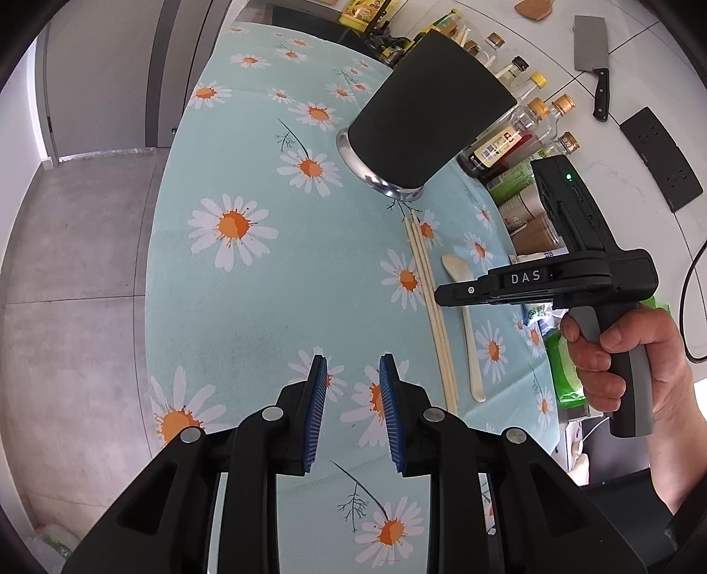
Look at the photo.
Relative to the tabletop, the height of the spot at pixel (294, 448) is 0.078 meters.
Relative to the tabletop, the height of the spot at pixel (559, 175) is 0.151 meters.
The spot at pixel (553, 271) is 0.118 meters above the tabletop.
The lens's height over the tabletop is 0.159 meters.
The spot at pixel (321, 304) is 0.000 meters above the tabletop.
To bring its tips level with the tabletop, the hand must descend 0.043 meters.
